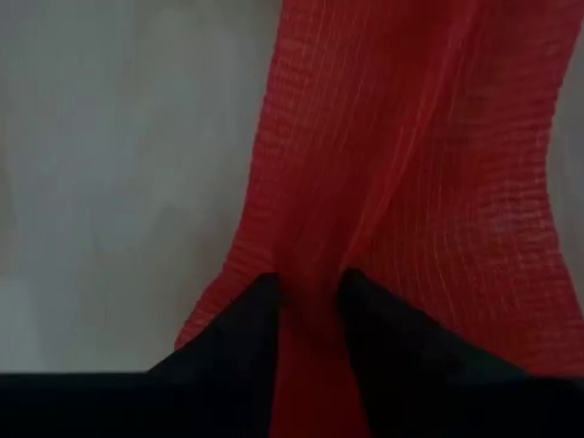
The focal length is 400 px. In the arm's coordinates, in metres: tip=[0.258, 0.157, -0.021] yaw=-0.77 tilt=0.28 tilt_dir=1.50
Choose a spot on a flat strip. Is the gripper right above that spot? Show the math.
Flat strip: pixel (310, 263)
Spot straight below the gripper: (311, 287)
Offset right in the image ≈ 0.000 m
Offset up in the image ≈ 0.007 m
Image right, in the arm's axes = (cos(yaw), sin(yaw)) = (cos(-0.77), sin(-0.77)) = (0.718, -0.696)
Image up, in the arm's axes = (-sin(yaw), cos(yaw)) = (0.696, 0.718)
Move = offset right * image right + offset up * image up = 0.000 * (0.718, -0.696) + 0.007 * (0.696, 0.718) = (0.005, 0.005) m
Goal = tip + move = (0.258, 0.157) + (0.005, 0.005) = (0.263, 0.162) m
Distance to move = sqrt(0.005^2 + 0.005^2) = 0.007 m
Lined up (within 0.02 m)? 0.007 < 0.02, so yes
